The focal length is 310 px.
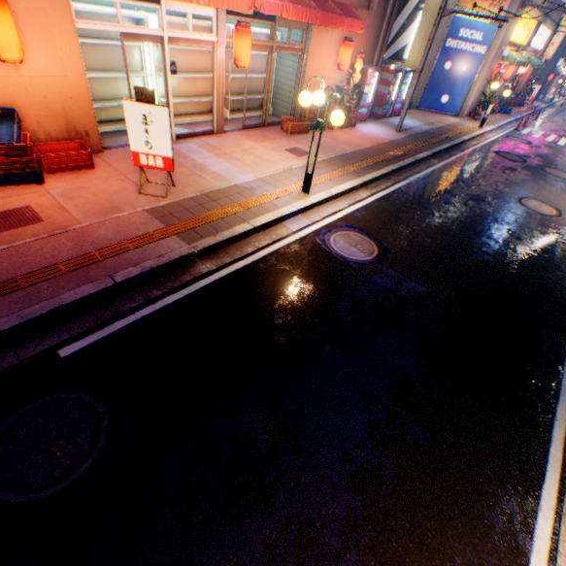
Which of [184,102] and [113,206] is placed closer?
[113,206]

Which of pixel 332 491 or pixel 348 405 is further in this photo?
pixel 348 405

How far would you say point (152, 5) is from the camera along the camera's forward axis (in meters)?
7.11

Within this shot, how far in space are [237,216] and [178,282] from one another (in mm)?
2128

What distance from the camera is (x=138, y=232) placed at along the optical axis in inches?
220

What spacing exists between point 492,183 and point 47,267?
1346 cm

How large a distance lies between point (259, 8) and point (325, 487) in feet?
32.9

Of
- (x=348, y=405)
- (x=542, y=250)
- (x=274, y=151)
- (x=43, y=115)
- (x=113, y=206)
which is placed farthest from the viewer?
(x=274, y=151)

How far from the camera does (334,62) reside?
1212cm

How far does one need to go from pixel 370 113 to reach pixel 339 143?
5386 millimetres

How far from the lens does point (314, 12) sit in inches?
354

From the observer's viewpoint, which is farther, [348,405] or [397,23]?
[397,23]

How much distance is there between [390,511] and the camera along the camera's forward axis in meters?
3.08

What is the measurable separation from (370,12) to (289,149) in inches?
299

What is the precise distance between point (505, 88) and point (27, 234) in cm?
3277

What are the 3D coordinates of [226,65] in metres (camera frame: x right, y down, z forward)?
(-1.95, -7.58, 10.97)

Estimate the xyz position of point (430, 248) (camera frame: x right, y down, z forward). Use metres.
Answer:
(3.43, -0.80, 7.14)

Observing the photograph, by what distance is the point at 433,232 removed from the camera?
774 cm

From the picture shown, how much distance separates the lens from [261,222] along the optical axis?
21.2 feet

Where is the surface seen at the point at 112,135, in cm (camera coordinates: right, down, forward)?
(-472, -408, 875)

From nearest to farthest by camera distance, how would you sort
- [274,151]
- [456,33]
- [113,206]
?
[113,206]
[274,151]
[456,33]

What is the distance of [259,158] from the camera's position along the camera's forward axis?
9.12 m

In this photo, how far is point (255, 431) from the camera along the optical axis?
349 cm
